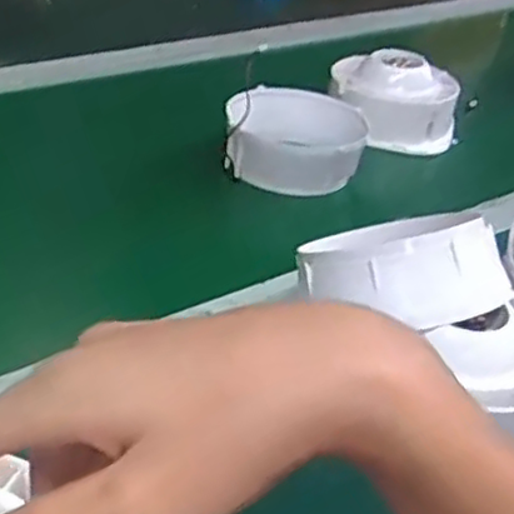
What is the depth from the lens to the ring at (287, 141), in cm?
72.7
